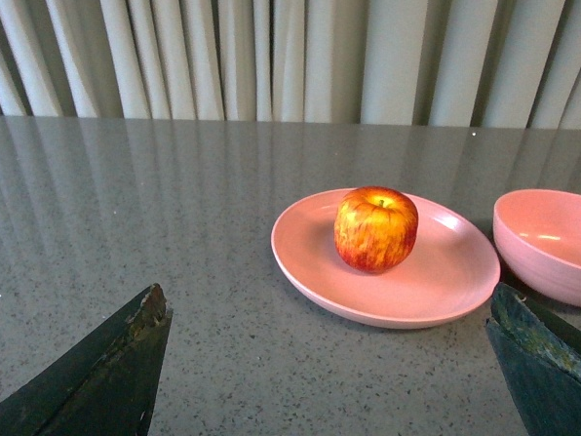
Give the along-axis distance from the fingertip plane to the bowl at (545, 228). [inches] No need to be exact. It's 9 in.
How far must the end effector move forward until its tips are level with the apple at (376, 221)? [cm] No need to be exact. The apple at (376, 221): 18 cm.
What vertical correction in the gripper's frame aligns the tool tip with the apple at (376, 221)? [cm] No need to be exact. You'd move 9 cm down.
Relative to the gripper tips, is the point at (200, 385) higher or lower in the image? In the image, the point at (200, 385) appears lower than the gripper tips.
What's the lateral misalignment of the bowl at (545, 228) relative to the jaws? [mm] About 243 mm right, I think.
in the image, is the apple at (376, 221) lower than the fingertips No.
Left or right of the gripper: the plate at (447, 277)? Right, no doubt.
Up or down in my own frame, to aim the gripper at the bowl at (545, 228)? The gripper should go down.
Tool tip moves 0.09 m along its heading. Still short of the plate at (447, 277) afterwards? yes
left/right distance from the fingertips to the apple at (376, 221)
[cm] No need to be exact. Roughly 6 cm right.
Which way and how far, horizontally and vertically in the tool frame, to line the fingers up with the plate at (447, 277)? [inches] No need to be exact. Move 5 in right and 6 in down.
